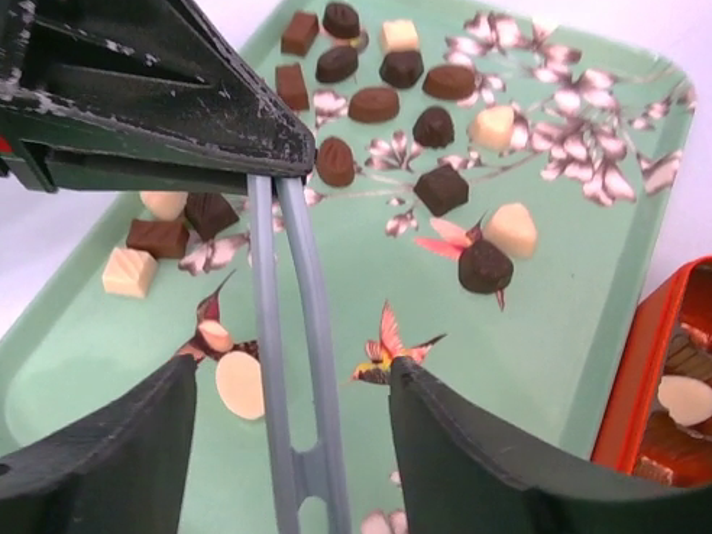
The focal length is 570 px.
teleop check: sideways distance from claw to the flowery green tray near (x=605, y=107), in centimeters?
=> right: 22 cm
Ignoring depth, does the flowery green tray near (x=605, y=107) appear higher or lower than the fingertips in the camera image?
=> higher
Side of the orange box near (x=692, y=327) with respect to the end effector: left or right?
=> right
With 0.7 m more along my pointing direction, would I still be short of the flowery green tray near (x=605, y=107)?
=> no
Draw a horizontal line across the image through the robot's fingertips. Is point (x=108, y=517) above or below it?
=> below
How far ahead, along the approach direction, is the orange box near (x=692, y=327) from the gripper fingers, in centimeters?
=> approximately 10 cm
